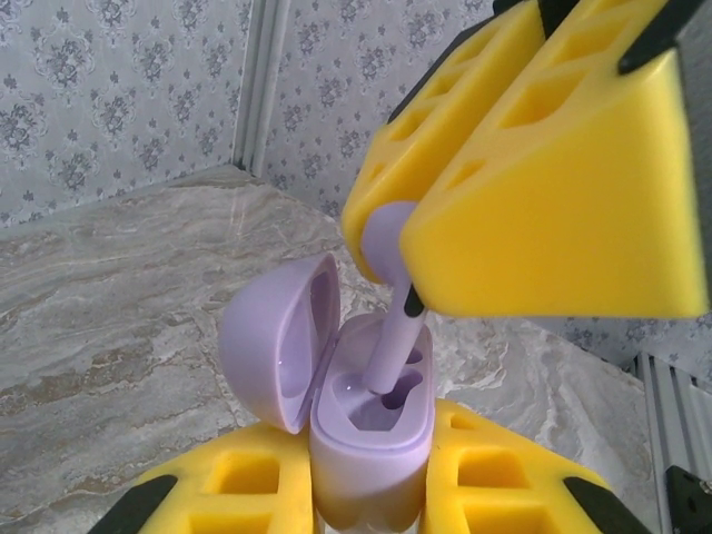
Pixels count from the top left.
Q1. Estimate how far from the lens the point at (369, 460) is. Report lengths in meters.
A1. That's 0.062 m.

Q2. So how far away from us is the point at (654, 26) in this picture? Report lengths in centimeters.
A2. Its depth is about 5.1 cm.

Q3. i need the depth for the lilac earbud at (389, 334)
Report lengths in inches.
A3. Close to 2.9 in.

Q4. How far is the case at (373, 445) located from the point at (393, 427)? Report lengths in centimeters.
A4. Around 1.1 cm, point to point.

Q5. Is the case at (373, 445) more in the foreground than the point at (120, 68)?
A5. Yes

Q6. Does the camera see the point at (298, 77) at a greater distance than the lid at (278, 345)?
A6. Yes

